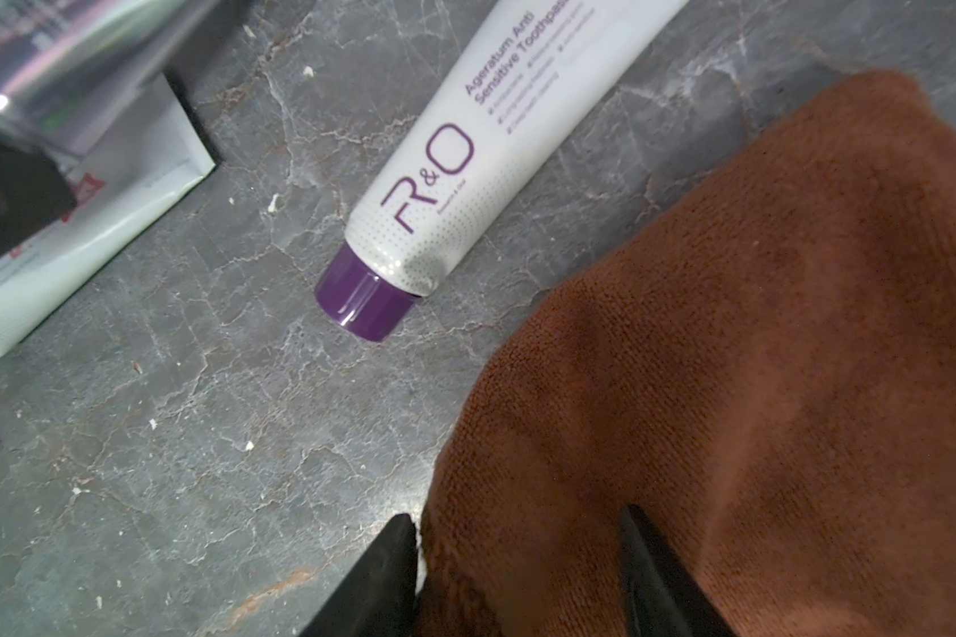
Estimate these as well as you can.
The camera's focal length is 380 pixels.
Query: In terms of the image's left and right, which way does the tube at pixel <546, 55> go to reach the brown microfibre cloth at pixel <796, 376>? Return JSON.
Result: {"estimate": "right"}
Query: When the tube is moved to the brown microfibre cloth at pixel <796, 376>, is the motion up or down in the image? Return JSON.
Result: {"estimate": "down"}
